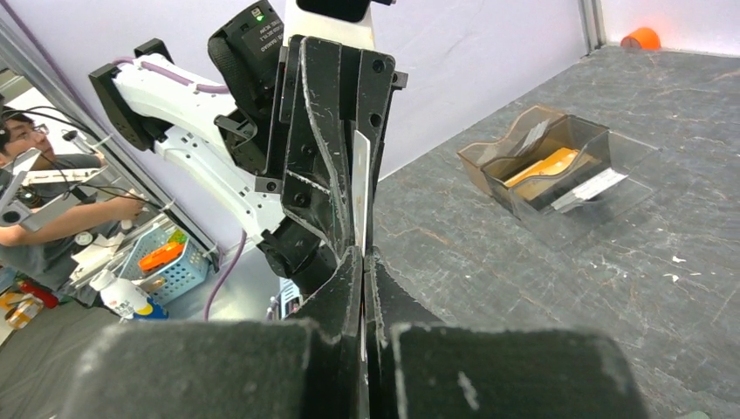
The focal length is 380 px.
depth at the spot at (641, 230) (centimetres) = 43.8
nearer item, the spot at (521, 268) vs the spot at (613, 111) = spot at (521, 268)
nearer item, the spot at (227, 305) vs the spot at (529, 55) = spot at (227, 305)
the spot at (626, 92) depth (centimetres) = 64.6
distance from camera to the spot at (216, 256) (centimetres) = 90.0
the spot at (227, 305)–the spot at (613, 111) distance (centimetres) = 78.4
